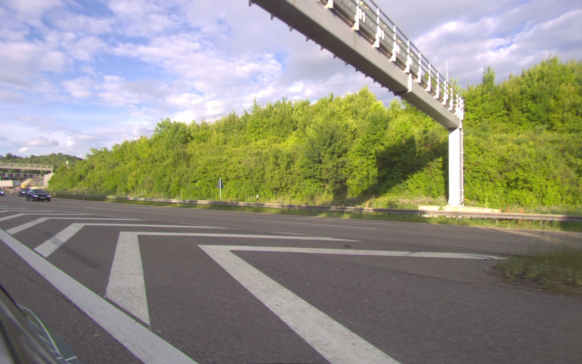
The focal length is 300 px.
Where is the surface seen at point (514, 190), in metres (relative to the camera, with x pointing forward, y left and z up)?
(20.91, -15.79, -0.62)

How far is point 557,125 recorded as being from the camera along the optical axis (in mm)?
26470

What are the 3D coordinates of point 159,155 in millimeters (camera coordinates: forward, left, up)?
(53165, 22357, 4413)

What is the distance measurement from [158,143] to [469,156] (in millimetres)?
54811

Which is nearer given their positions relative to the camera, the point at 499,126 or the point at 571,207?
the point at 571,207

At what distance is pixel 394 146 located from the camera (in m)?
26.3

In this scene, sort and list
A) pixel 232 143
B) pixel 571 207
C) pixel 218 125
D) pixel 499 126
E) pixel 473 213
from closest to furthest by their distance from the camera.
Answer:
pixel 473 213 → pixel 571 207 → pixel 499 126 → pixel 232 143 → pixel 218 125

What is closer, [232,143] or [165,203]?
[165,203]

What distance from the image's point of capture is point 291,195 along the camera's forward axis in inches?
1193

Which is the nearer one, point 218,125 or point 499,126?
point 499,126

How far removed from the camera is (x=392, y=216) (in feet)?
66.1

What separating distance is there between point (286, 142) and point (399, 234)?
32812 mm

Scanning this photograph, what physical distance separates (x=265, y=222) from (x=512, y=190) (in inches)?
725

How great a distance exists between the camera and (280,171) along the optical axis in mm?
30587

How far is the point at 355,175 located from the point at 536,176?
12863 mm

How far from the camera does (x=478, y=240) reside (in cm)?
898

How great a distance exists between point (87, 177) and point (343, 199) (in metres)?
59.8

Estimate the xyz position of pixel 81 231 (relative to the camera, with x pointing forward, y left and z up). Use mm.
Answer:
(10717, 7281, -1730)

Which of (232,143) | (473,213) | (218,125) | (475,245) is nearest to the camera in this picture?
(475,245)

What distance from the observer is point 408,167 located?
2543 cm

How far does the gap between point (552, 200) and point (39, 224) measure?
93.2ft

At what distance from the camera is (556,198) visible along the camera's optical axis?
19594mm

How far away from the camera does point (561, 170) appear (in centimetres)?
1997
